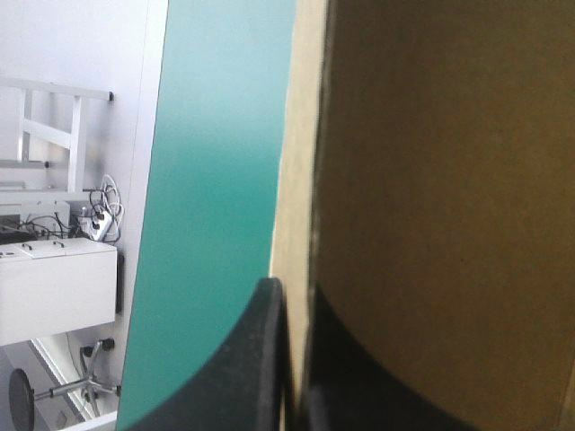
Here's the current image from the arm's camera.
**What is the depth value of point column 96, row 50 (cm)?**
roughly 266 cm

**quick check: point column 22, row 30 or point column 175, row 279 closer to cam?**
point column 175, row 279

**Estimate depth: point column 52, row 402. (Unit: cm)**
roughly 303 cm

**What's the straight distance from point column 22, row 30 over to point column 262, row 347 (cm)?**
roughly 426 cm

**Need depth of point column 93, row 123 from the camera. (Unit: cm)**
roughly 269 cm

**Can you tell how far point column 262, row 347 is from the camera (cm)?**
roughly 8 cm

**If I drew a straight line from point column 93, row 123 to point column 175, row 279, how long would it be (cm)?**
roughly 246 cm

